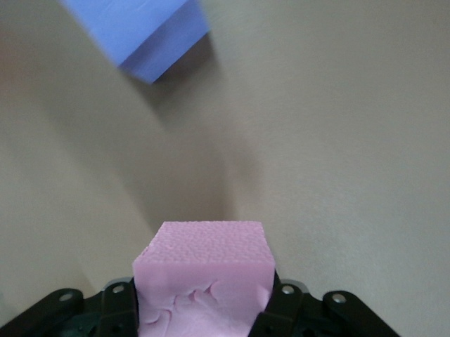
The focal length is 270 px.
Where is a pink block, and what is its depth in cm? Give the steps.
Location: (204, 274)
Edges: (134, 279), (273, 279)
Size in the image = 273 − 134 = 139 px
Actual size ≈ 5.7 cm
Depth = focal length × actual size ÷ size in the image = 270 × 5.7 ÷ 139 = 11.1 cm
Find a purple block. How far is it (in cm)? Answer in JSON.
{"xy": [143, 35], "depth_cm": 15.1}
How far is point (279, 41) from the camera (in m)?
0.202
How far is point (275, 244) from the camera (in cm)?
22.5
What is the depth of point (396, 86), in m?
0.200
